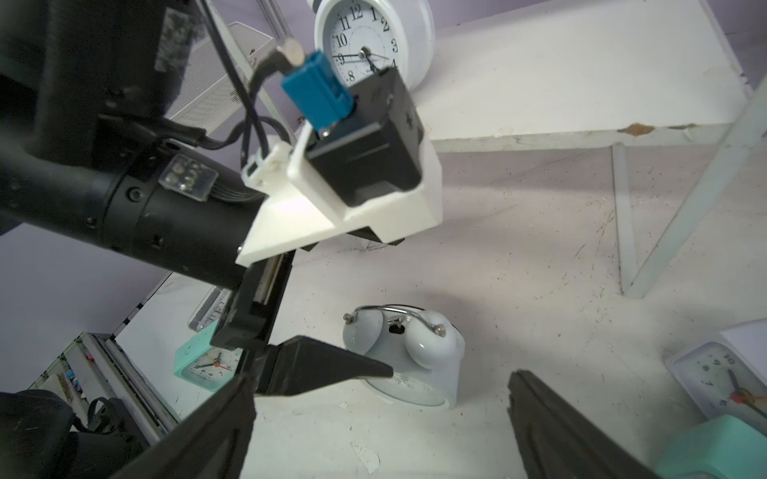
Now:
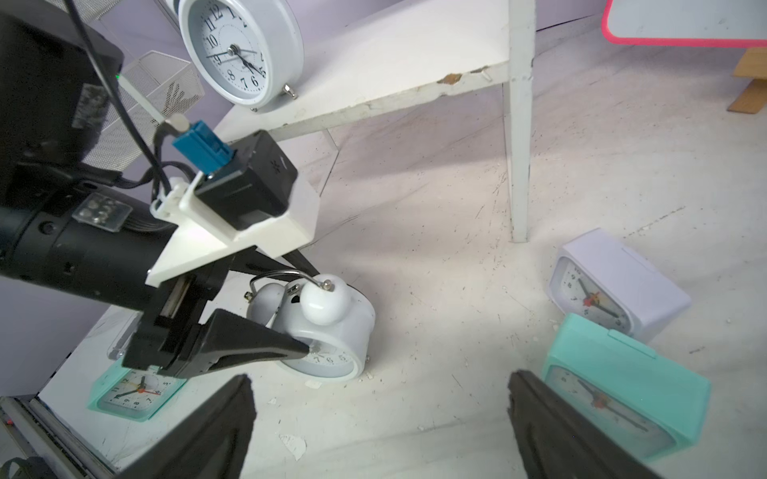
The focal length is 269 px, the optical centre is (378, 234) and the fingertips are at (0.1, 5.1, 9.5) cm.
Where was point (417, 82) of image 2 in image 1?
[589, 126]
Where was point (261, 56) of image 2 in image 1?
[394, 62]
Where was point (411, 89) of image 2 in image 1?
[579, 132]
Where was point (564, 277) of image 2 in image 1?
[700, 357]
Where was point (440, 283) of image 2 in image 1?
[531, 323]
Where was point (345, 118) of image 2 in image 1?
[482, 147]
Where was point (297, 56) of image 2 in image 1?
[427, 62]
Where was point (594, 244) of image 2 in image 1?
[765, 338]
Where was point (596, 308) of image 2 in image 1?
[747, 407]
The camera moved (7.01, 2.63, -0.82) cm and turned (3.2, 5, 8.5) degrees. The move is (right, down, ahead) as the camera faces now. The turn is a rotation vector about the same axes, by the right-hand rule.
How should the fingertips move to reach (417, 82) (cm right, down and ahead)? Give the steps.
Match in image 1: (589, 126)
Lens distortion: small
With the camera's turn undone = (589, 126) rotated by (-3.2, -5, -8.5) degrees = (534, 123)
Disparity in x = 534 - 417 = 117 px
Pixels from centre = 534 - 378 = 156 px
Depth = (focal length * move right - pixels from centre * move ahead) / disparity = (269 * 7.01 - 156 * (-0.82)) / 117 = (1885.69 - (-127.92)) / 117 = 2013.61 / 117 = 17.2 cm
Right of the camera ≈ 2.5 cm
Down from the camera ≈ -9.0 cm
From the fingertips = (right, down, depth) - fingertips = (2.5, -9.0, 17.2) - (0.1, 5.1, 9.5) = (2.4, -14.1, 7.7) cm
Would closing now pinch that exact spot? no
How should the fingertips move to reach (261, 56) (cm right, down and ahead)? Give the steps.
Match in image 1: (394, 62)
Lens distortion: small
With the camera's turn undone = (394, 62) rotated by (-3.2, -5, -8.5) degrees = (347, 83)
Disparity in x = 347 - 261 = 86 px
Pixels from centre = 347 - 378 = -31 px
Depth = (focal length * move right - pixels from centre * move ahead) / disparity = (269 * 7.01 - (-31) * (-0.82)) / 86 = (1885.69 - 25.42) / 86 = 1860.27 / 86 = 21.6 cm
Right of the camera ≈ -9.4 cm
Down from the camera ≈ -13.3 cm
From the fingertips = (right, down, depth) - fingertips = (-9.4, -13.3, 21.6) - (0.1, 5.1, 9.5) = (-9.5, -18.4, 12.1) cm
Would closing now pinch that exact spot? no
